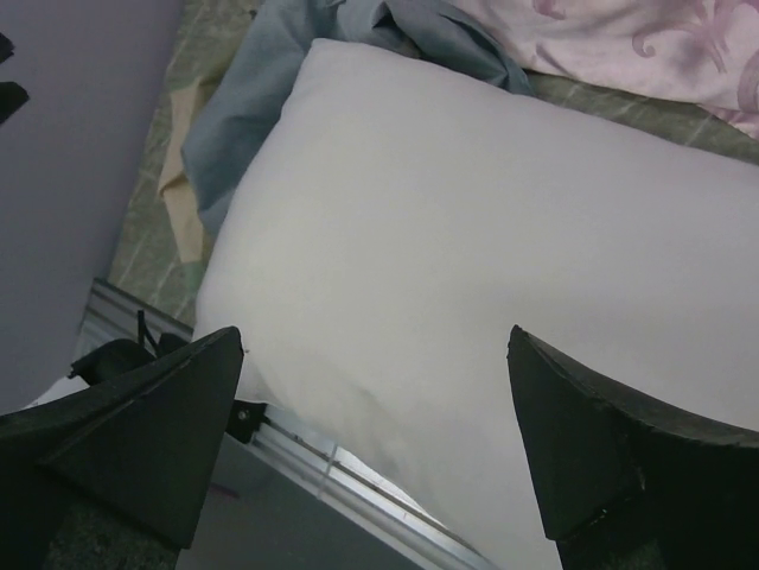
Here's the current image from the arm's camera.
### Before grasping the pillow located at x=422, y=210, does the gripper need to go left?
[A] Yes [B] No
[B]

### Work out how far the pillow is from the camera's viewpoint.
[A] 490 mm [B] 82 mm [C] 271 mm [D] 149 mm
[C]

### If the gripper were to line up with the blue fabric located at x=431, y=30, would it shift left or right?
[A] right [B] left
[A]

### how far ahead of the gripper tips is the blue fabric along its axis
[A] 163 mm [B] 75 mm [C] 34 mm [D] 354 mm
[D]

